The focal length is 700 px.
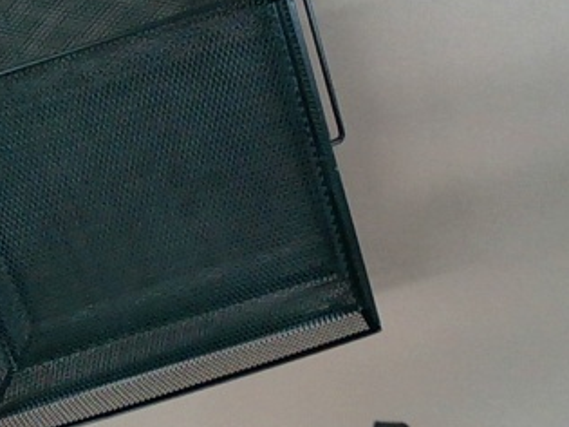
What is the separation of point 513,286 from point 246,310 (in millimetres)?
232

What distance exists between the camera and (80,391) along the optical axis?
1.370ft

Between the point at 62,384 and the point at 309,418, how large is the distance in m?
0.230

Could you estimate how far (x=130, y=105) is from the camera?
0.494 metres

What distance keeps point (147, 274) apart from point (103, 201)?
0.213ft

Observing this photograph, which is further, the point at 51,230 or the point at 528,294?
the point at 528,294

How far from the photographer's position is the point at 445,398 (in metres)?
0.598

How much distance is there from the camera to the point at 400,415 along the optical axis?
1.961 ft

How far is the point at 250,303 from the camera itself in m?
0.492

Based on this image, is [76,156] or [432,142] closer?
[76,156]

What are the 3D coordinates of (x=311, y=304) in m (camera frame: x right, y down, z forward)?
(0.017, 0.058, 0.457)

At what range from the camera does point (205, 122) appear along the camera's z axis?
1.648 feet

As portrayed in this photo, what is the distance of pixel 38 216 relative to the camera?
507 millimetres

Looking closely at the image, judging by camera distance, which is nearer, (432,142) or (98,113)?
(98,113)

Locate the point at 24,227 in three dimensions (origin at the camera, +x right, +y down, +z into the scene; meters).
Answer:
(-0.194, 0.010, 0.507)

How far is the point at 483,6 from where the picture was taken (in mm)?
514

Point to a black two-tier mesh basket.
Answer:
(69, 93)

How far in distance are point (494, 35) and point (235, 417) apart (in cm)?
35.9
